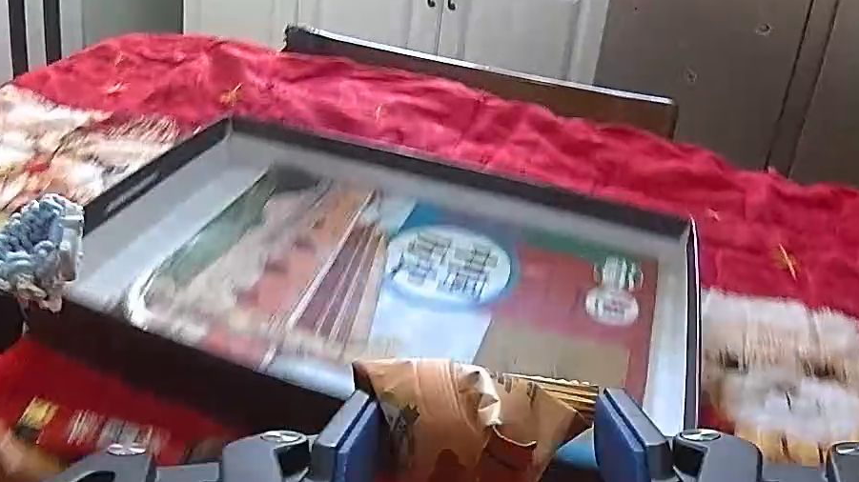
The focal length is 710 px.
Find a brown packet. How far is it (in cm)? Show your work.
Pixel: (473, 438)
Edge pixels: (396, 471), (569, 406)
Size in the image = √((569 - 396)² + (471 - 406)²) = 185 px
Physical size ≈ 3.5 cm
Depth = focal length × physical size / size in the image = 710 × 3.5 / 185 = 13.4 cm
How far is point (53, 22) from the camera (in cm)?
166.1
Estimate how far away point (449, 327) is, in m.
0.36
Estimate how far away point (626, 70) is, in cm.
141.9
